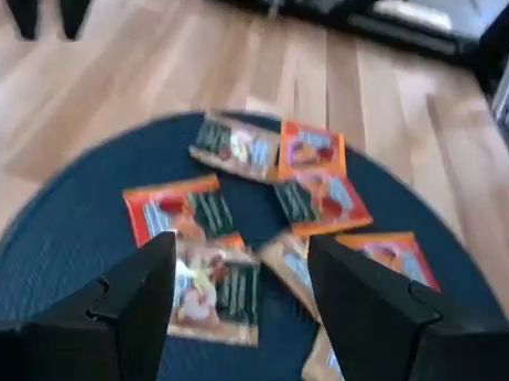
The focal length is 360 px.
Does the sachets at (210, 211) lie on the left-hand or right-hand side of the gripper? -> From what I can see, left.
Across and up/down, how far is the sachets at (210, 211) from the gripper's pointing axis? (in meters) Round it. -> The gripper should go 0.02 m left and 0.06 m down.
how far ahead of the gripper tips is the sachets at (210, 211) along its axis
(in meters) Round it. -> About 0.16 m, forward only.
